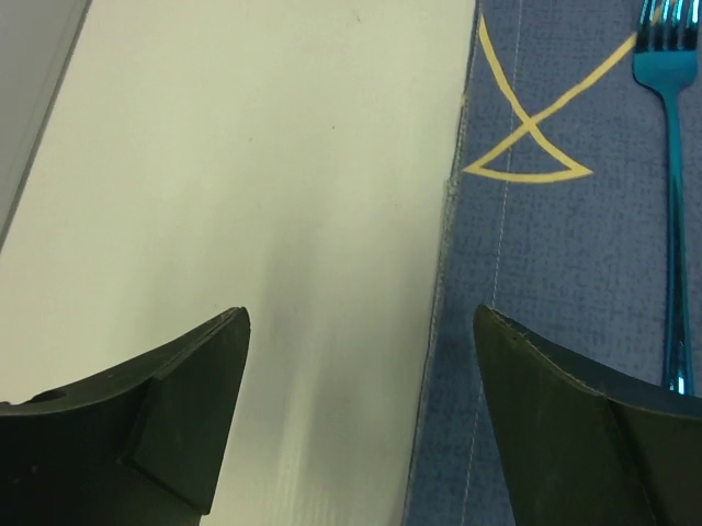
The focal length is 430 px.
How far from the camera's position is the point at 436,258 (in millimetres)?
182

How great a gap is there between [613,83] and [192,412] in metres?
0.207

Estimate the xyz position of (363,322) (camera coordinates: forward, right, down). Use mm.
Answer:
(181, 3, 25)

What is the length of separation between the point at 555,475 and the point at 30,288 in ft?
0.828

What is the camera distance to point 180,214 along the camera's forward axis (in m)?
0.215

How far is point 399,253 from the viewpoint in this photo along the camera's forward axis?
186 millimetres

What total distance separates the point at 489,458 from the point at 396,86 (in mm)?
170

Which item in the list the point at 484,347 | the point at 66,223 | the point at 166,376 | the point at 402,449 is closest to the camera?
the point at 166,376

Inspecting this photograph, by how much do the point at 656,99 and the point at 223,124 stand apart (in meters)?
0.202

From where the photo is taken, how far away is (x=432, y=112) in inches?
7.91

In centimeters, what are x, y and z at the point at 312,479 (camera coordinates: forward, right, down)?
(16.8, -1.8, 8.5)

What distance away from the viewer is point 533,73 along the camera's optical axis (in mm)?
194

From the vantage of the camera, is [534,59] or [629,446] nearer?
[629,446]

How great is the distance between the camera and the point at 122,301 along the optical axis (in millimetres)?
208

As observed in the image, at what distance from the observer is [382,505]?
0.160 m

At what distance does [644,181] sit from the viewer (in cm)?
17.1

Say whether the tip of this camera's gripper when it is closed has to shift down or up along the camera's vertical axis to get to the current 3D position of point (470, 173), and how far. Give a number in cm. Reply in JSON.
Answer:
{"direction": "up", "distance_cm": 5.8}

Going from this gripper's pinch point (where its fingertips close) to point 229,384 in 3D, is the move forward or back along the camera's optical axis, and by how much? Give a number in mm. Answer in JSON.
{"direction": "back", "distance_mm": 19}

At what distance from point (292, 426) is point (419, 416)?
0.052m

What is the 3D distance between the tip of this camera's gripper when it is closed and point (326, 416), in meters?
0.051

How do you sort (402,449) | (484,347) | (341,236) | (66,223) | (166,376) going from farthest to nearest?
(66,223), (341,236), (402,449), (484,347), (166,376)

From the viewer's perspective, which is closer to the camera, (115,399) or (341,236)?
(115,399)

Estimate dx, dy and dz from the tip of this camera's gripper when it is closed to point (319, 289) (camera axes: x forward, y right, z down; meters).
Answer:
(0.039, -0.017, -0.008)

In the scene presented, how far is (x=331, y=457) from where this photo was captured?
0.552 feet

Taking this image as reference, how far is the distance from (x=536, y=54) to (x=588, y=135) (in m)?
0.048

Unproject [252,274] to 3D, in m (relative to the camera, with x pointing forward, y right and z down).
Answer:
(0.197, -0.048, 0.005)

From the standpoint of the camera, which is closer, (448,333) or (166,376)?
(166,376)
